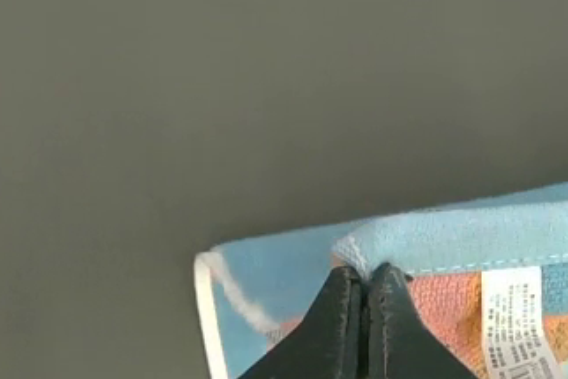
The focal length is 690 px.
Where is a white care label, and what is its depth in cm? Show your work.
Pixel: (524, 372)
Edges: (485, 357), (546, 340)
Span in the image = √((546 - 485)² + (357 - 340)²) = 63 px
Physical span ≈ 1.5 cm
Distance from the camera = focal length × physical span / span in the image = 690 × 1.5 / 63 = 16.4 cm
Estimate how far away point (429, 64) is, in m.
0.35
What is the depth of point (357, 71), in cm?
33.5
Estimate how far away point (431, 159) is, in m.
0.34
